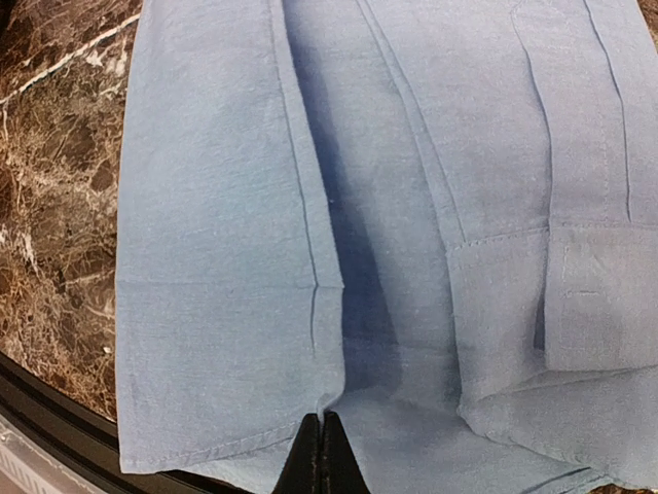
How far does the surface at 269,101 sit from the surface at 575,286 in millimeters? Roughly is fine. Tell me briefly.
=> Estimated: 136mm.
Could you estimate how far the surface at 296,364 is from the camera in millimeters? Roughly is fine. Tell me briefly.
=> Looks like 125mm.
Depth of the surface at 450,224 from the viewer in millimeters? Roughly is fine. Answer in a sentence.
=> It's roughly 119mm from the lens.
What distance separates the surface at 588,317 from the surface at 450,224 in millimeters? Roughly is fine. Tell me briefly.
=> Somewhere around 64mm.
Give the depth of the surface at 588,317 relative to the camera. Use millimeters. Roughly is fine. Answer in a sentence.
=> It's roughly 101mm from the lens.
